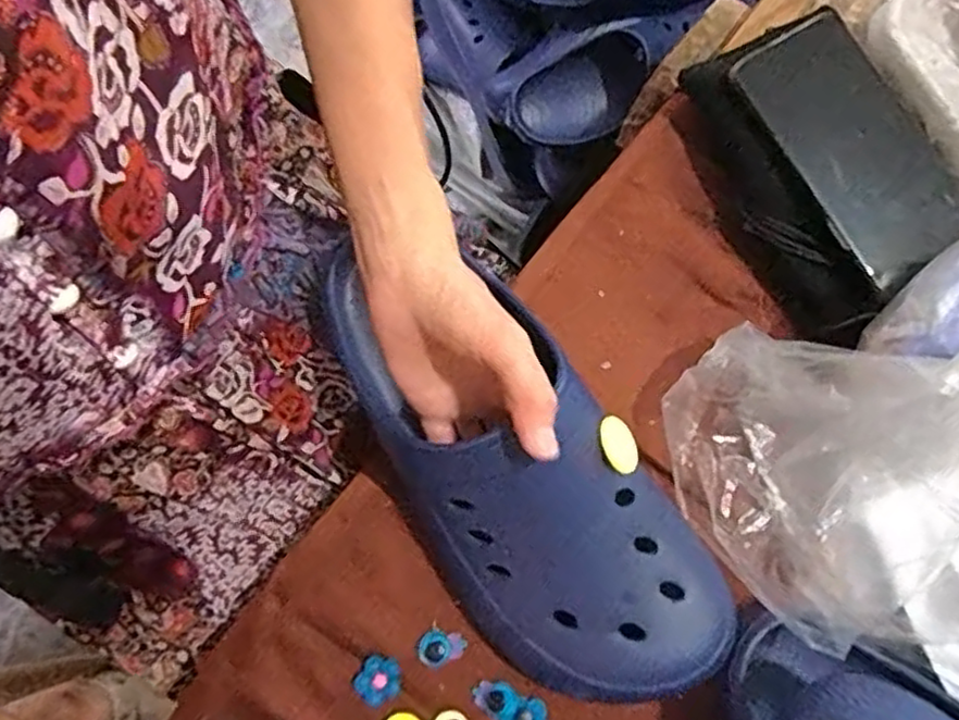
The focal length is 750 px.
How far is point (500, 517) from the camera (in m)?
0.357
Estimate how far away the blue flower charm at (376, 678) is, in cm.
41.0
